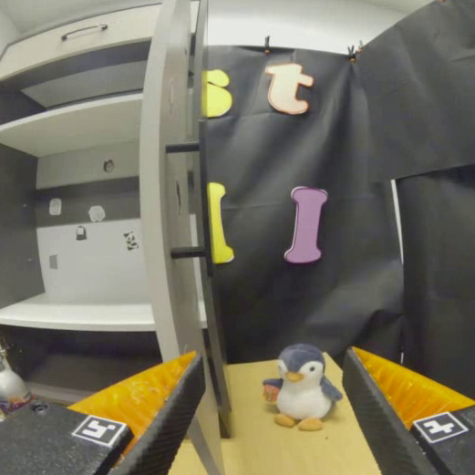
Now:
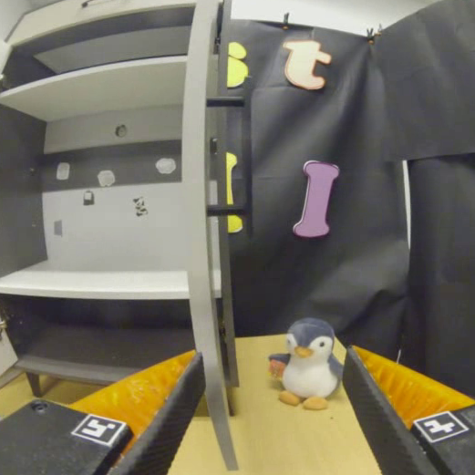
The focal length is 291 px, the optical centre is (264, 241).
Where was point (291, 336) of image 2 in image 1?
[281, 362]
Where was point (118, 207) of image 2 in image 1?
[110, 241]
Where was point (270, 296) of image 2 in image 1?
[266, 322]
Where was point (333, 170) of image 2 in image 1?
[321, 195]
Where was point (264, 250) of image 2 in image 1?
[256, 279]
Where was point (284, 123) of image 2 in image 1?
[270, 150]
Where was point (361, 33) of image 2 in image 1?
[342, 51]
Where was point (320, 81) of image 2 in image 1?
[303, 105]
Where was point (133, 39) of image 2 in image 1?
[114, 74]
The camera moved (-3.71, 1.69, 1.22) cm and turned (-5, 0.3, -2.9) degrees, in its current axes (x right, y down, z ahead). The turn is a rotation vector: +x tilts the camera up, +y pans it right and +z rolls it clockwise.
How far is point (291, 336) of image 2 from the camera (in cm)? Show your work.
Match in image 1: (281, 362)
Lens distortion: too large to triangulate
Depth ≈ 63.1 cm
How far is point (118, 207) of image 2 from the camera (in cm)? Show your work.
Match in image 1: (110, 241)
Lens distortion: too large to triangulate
Depth ≈ 68.7 cm
